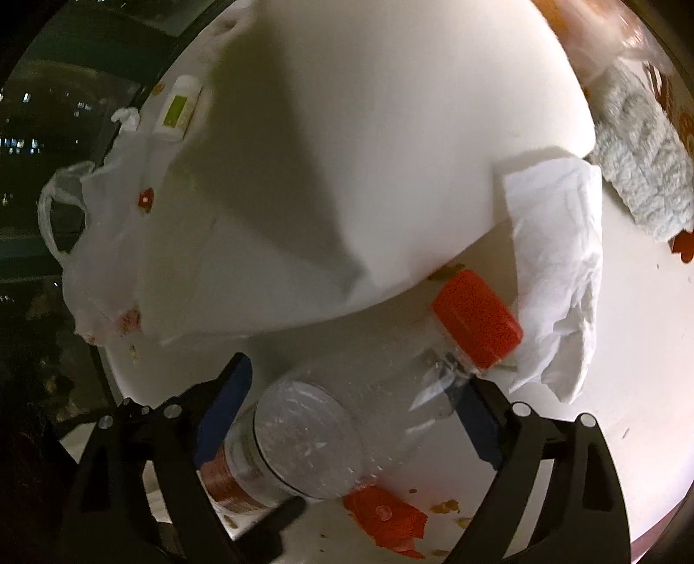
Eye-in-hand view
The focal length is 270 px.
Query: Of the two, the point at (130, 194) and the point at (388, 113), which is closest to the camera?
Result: the point at (388, 113)
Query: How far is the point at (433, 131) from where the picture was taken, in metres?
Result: approximately 0.106m
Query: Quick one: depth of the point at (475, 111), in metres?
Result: approximately 0.096m
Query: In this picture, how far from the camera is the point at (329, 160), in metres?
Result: approximately 0.128m
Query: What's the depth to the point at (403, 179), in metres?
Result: approximately 0.115m
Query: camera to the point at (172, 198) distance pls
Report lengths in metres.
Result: approximately 0.188m
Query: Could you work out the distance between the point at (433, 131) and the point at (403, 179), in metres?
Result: approximately 0.030m
